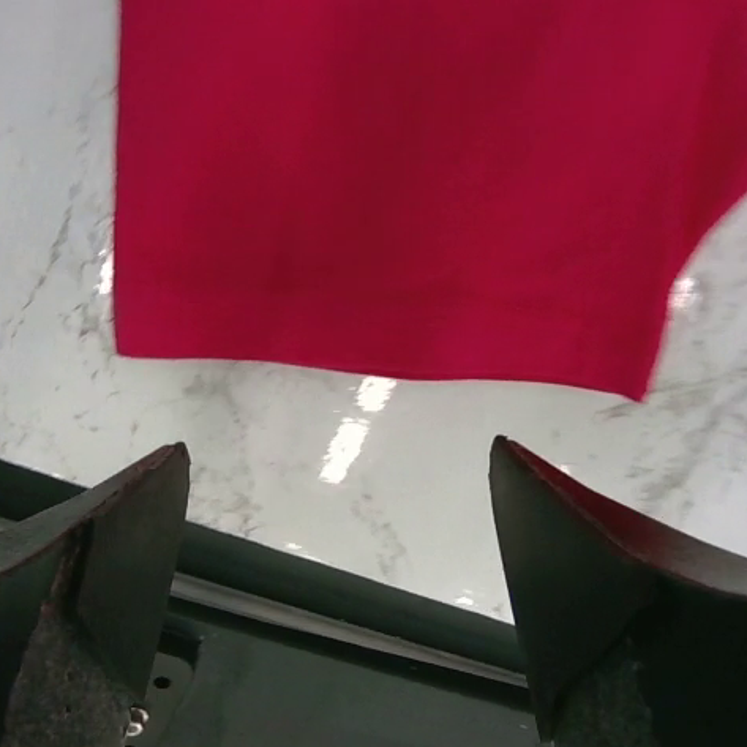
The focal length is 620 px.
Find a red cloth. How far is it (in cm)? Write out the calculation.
Pixel: (390, 188)
Edge pixels: (117, 198), (736, 198)
Span in pixels = 736 - 117 = 619 px
Actual span ≈ 17.4 cm
Distance from the camera = focal length * actual span / span in pixels = 620 * 17.4 / 619 = 17.4 cm
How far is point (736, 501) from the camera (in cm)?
22.9
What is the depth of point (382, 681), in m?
0.251
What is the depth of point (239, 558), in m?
0.224
